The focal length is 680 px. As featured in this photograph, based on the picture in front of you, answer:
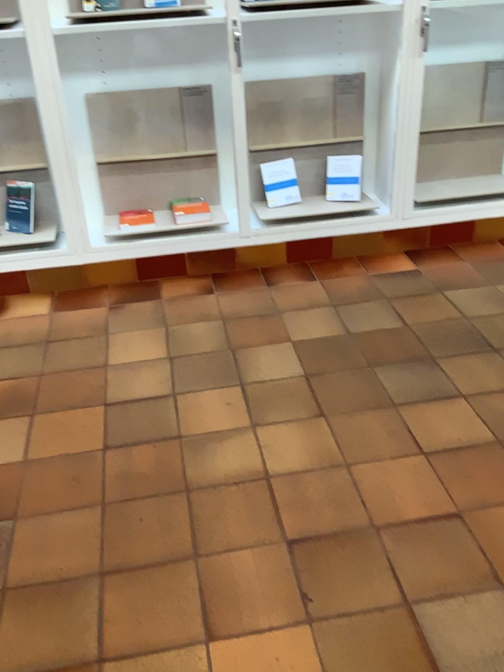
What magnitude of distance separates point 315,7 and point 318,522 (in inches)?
88.8

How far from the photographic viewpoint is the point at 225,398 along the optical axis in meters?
2.42

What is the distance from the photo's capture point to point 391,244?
3.43m

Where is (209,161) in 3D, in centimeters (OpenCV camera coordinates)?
(-22, -91, 351)

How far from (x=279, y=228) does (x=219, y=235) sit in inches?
12.3

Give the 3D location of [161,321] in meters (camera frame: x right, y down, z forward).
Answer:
(-0.39, -0.06, 2.90)

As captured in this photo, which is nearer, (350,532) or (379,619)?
(379,619)

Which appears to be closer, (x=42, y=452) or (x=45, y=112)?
(x=42, y=452)

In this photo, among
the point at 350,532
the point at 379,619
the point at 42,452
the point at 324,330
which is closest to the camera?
the point at 379,619

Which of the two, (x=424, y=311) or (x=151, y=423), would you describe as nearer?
(x=151, y=423)

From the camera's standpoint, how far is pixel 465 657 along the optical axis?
60.6 inches

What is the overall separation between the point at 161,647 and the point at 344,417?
98cm

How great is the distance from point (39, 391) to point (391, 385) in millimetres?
1275

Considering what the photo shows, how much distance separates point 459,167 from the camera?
3678 millimetres

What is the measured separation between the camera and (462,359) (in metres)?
2.54

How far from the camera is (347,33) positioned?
10.9 ft

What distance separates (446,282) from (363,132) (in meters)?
0.97

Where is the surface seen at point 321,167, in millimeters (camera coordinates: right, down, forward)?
(368, -890, 3567)

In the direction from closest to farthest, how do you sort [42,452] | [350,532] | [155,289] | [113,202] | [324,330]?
1. [350,532]
2. [42,452]
3. [324,330]
4. [155,289]
5. [113,202]

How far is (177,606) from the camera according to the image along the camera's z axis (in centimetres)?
169

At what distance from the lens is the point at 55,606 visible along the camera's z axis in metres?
1.70

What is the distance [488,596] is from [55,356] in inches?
70.1

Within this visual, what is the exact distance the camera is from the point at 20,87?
313cm
